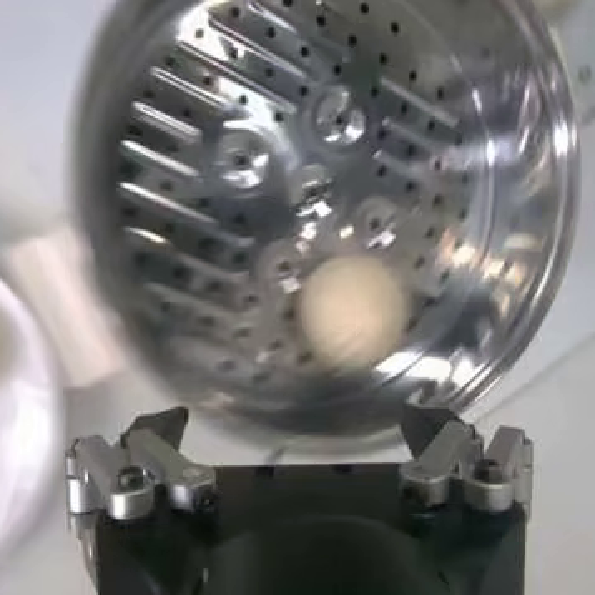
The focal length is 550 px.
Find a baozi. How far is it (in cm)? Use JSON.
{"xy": [351, 309], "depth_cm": 33.6}
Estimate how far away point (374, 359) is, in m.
0.348
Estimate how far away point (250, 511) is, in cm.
14.6
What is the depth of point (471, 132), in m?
0.370
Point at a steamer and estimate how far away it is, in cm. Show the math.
Position in the image: (245, 135)
Opposite edges: (80, 210), (574, 210)
Size in pixels = 574 − 80 = 494 px
True size ≈ 28.7 cm
Depth = focal length × true size ÷ size in pixels = 550 × 28.7 ÷ 494 = 32.0 cm
